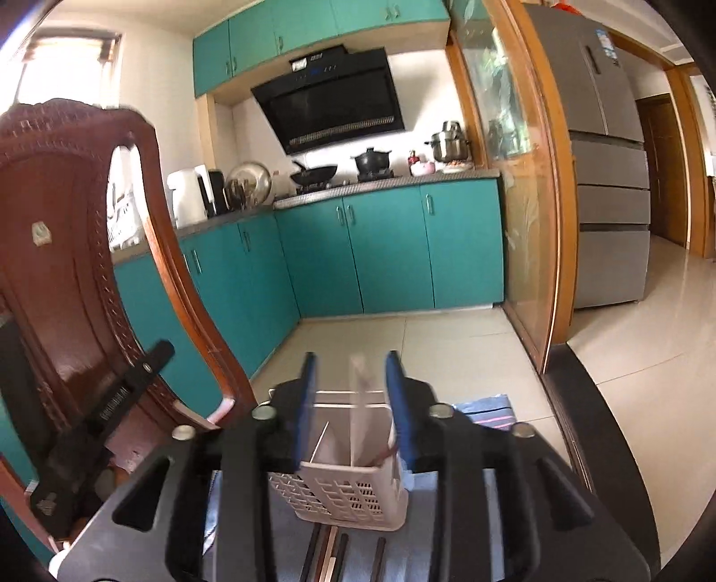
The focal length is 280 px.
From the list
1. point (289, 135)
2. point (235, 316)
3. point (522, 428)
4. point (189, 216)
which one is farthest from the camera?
point (289, 135)

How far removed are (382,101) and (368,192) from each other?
70.6 centimetres

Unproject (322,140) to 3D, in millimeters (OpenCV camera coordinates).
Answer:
(-221, -1057, 1726)

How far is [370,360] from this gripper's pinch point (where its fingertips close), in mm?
1197

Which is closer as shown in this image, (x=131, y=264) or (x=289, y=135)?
(x=131, y=264)

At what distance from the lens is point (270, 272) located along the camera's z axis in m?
1.446

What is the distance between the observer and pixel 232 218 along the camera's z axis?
1.168 meters

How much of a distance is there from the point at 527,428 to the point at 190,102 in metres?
2.275

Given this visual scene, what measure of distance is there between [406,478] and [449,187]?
1.331 metres

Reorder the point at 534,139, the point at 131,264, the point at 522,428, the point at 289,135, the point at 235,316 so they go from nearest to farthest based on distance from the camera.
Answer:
the point at 522,428, the point at 131,264, the point at 534,139, the point at 235,316, the point at 289,135

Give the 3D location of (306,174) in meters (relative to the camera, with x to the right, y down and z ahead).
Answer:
(-0.288, -0.707, 1.554)

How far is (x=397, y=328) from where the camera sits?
4.977ft

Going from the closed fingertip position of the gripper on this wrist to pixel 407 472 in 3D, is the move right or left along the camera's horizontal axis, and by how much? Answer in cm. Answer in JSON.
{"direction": "right", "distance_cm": 6.7}

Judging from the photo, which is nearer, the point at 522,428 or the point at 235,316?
the point at 522,428

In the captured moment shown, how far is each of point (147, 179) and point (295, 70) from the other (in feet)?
5.498

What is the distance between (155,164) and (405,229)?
126.9 centimetres

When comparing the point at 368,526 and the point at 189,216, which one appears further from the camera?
the point at 189,216

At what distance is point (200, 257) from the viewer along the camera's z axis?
38.15 inches

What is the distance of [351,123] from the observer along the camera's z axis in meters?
1.618

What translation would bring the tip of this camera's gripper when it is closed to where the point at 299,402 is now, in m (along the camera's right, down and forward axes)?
(-0.020, 0.001, -0.042)

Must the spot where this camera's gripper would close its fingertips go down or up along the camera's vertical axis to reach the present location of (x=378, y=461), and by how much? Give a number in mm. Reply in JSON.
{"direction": "down", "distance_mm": 86}

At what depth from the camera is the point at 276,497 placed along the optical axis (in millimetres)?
283

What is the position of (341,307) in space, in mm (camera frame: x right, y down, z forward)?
(-77, 97, 1680)

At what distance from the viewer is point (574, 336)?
1.037m

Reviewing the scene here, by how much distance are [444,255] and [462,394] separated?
76.1 centimetres

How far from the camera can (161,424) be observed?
245 millimetres

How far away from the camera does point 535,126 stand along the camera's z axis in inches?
26.69
